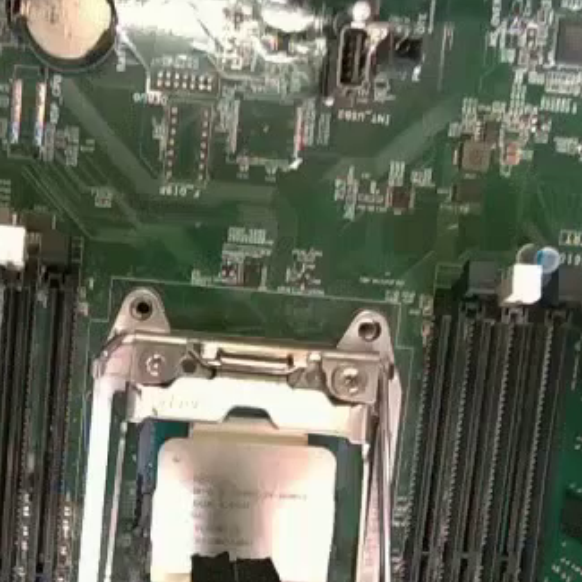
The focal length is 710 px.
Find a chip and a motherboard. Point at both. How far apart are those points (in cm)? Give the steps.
Chip: at (577, 34), depth ~ 17.0 cm
Motherboard: at (330, 253), depth ~ 17.3 cm
Offset across the image ~ 8.0 cm
Depth offset = 17.3 - 17.0 = 0.3 cm
Distance = sqrt(offset across the image**2 + depth offset**2) = sqrt(8.0**2 + 0.3**2) = 8.0 cm
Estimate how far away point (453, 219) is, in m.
0.174
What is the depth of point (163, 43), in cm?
16.9
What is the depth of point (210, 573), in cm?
14.7
